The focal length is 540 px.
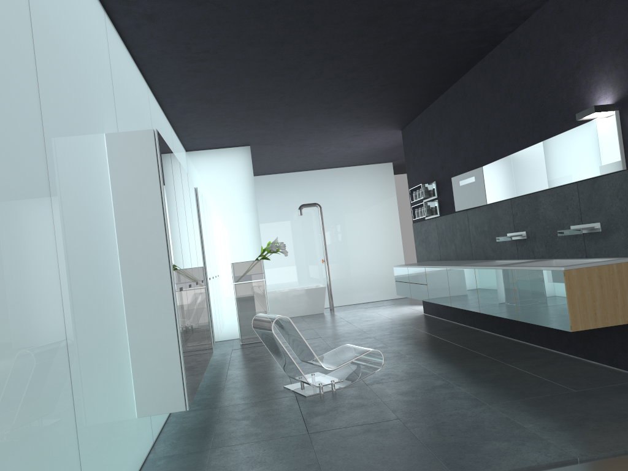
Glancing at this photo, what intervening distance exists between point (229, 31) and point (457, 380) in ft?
13.9

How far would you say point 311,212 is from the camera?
14.8 metres

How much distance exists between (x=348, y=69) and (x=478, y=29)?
167 centimetres

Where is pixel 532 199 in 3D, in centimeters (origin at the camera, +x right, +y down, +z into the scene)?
(257, -56, 640)

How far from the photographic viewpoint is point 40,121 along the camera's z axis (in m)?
2.86

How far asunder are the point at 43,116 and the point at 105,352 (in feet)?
5.01

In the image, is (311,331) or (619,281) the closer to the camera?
(619,281)

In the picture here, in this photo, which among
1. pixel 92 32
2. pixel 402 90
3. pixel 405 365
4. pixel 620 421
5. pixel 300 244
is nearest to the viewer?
pixel 620 421

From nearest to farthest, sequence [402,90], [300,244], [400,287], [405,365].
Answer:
[405,365] → [402,90] → [400,287] → [300,244]

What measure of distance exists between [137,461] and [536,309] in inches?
148

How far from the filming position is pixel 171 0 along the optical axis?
15.5 feet

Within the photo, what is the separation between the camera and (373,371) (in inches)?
234

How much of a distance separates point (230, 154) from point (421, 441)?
7.94 metres

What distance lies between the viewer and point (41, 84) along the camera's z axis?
2933mm

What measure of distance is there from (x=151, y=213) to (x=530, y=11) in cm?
459

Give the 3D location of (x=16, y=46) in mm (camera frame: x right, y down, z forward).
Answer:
(-1450, -981, 2653)

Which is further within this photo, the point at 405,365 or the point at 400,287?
the point at 400,287

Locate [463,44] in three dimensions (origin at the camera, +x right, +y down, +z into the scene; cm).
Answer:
(183, -248, 665)

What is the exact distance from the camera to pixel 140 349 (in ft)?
13.8

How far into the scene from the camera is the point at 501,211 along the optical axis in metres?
7.19

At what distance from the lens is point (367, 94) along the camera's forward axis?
27.1ft

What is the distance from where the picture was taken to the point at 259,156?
39.5ft
